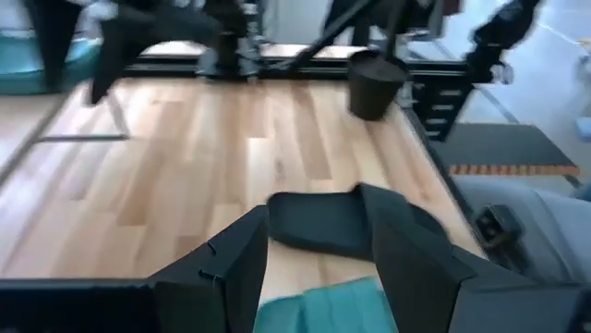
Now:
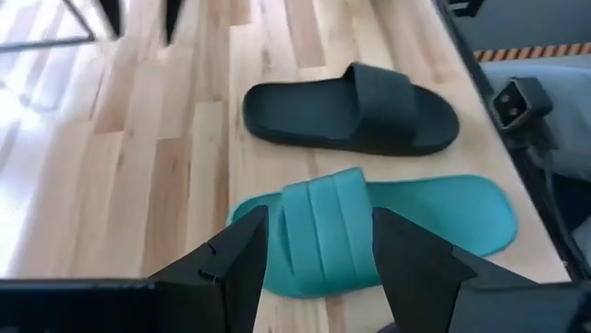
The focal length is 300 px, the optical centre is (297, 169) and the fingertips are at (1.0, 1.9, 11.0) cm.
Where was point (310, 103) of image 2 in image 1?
[322, 212]
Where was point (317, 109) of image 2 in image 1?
[327, 218]
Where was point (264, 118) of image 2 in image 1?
[281, 223]
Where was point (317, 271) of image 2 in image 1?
out of view
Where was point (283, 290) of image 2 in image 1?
out of view
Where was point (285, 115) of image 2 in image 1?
[300, 221]
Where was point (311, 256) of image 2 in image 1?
out of view
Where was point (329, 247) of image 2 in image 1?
out of view
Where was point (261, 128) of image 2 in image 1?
[278, 232]
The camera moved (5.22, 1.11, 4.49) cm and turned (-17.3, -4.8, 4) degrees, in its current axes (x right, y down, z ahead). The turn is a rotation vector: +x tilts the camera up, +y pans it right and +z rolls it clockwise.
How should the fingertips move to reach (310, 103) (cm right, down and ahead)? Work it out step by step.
Same point in image 1: (322, 212)
Lens distortion: small
Corrected for the turn = (322, 212) rotated by (17.3, 4.8, -4) degrees = (348, 118)
Parallax in x = 348 − 310 = 38 px
Pixels from centre = 348 − 297 = 51 px
Depth = (focal length × move right − pixels from centre × move ahead) / parallax = (300 × 5.22 − 51 × 4.49) / 38 = (1566 − 228.99) / 38 = 1337.01 / 38 = 35.2 cm
Right of the camera = (x − centre x) × depth / focal length = (310 − 297) × 35.2 / 300 = 1.5 cm
Down from the camera = (y − centre y) × depth / focal length = (103 − 169) × 35.2 / 300 = -7.7 cm
From the fingertips = (right, down, depth) − fingertips = (1.5, -7.7, 35.2) − (1.0, 1.9, 11.0) = (0.5, -9.6, 24.2) cm
Is that point where the fingertips would close? no
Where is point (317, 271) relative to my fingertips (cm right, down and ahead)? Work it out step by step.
Same point in image 1: out of view, so can't triangulate
Estimated depth ≈ 24.2 cm
Right of the camera = (x − centre x) × depth / focal length = (317 − 297) × 24.2 / 300 = 1.6 cm
Down from the camera = (y − centre y) × depth / focal length = (271 − 169) × 24.2 / 300 = 8.2 cm
From the fingertips = (right, down, depth) − fingertips = (1.6, 8.2, 24.2) − (1.0, 1.9, 11.0) = (0.6, 6.3, 13.2) cm
Is that point where the fingertips would close? no
